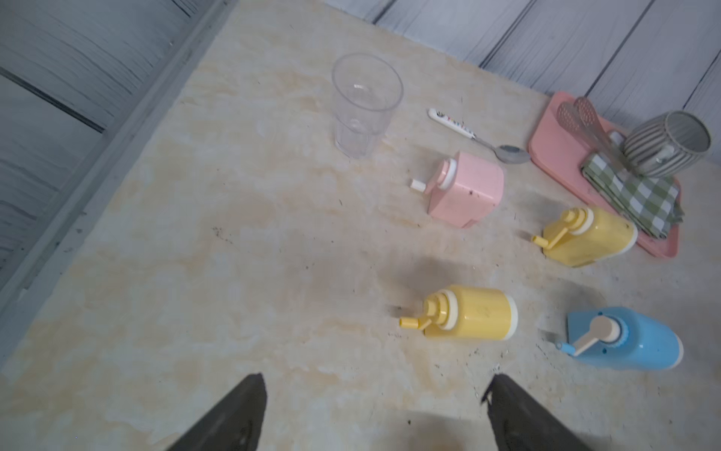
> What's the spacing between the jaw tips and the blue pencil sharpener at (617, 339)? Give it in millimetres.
About 315 millimeters
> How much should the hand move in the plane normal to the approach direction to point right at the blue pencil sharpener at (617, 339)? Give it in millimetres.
Right: 263 millimeters, then down: 123 millimeters
